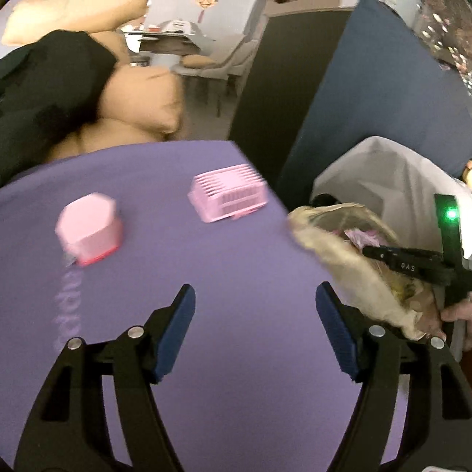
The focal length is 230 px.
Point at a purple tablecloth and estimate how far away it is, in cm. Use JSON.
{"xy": [220, 263], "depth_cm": 21.6}
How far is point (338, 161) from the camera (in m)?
0.443
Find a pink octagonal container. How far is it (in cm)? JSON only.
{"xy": [89, 228], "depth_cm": 16.2}
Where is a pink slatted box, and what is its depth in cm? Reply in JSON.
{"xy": [229, 197], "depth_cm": 24.4}
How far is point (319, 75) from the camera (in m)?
0.310
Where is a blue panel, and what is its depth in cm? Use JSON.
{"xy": [366, 91], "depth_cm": 32.8}
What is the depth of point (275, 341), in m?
0.174
